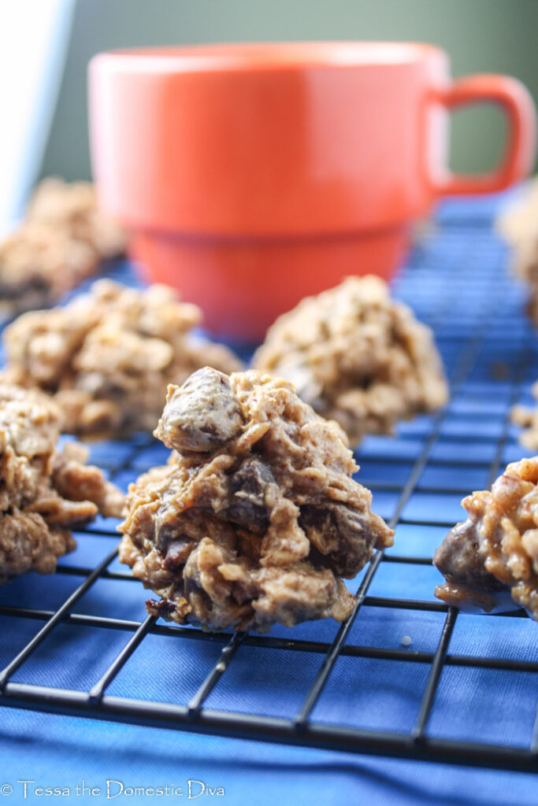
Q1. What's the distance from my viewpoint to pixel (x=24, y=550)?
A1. Looks like 0.245 m.

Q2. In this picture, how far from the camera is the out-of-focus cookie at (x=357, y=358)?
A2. 0.301 m or so.

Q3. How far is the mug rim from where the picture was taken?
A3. Approximately 0.392 m.

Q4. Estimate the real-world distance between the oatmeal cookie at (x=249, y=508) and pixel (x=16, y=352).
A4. I'd say 0.104 m.

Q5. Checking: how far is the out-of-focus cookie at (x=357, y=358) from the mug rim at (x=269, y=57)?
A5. About 0.126 m.

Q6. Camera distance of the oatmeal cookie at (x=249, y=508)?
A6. The camera is 0.231 m from the oatmeal cookie at (x=249, y=508).

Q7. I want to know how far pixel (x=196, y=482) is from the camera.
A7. I'd estimate 0.232 m.

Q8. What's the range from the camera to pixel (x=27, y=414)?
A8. Maybe 0.260 m.

